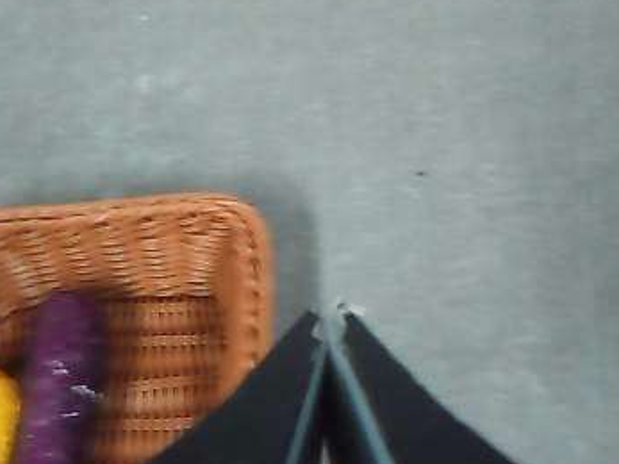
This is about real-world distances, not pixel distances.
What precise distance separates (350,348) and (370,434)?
2.3 centimetres

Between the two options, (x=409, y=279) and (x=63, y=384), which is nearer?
(x=63, y=384)

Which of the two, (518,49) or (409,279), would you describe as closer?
(409,279)

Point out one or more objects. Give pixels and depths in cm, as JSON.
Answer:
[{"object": "counter", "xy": [609, 104], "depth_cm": 47.8}]

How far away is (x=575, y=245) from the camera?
0.44 m

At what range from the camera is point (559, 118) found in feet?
1.56

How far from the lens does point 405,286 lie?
44.1 centimetres

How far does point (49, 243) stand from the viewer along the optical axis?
0.41m

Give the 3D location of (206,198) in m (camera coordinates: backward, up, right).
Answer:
(-0.402, 0.017, -0.051)

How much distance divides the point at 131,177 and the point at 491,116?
221 millimetres

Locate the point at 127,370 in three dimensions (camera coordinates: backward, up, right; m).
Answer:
(-0.425, -0.071, -0.093)

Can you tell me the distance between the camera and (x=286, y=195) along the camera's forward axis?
18.57 inches

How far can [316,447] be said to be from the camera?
11.1 centimetres

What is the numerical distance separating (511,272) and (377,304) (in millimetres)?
75

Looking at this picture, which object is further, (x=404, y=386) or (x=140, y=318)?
(x=140, y=318)

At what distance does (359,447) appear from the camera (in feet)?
0.32

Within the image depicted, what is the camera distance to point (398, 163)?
0.47m

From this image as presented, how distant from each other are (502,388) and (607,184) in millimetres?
136
